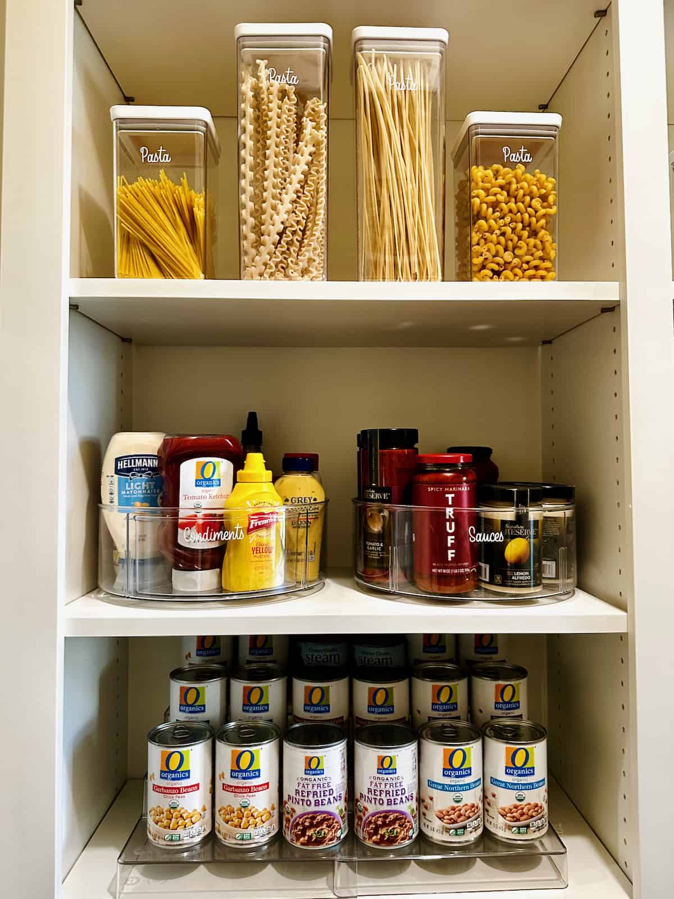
depth from camera for the clear pasta container at (400,152)
Roughly is fine. Say it as you would aloud. ninety-two centimetres
Is the yellow mustard bottle at (253,531) less than 70 centimetres out from the lens? Answer yes or no. no
Tell me how far into the scene the canned good at (180,783) sits, measured from the camera. Roughly is fine. Say it as you would aloud. eighty-eight centimetres
What's farther from the viewpoint: the marinara sauce jar at (444,523) or the point at (174,88)? the point at (174,88)
Now determine: the point at (266,378) or the point at (552,17), which is farther from the camera? the point at (266,378)
distance from the marinara sauce jar at (444,523) to the yellow mustard bottle at (253,531)? Roughly is fine. Say it as you would aloud. twenty-one centimetres
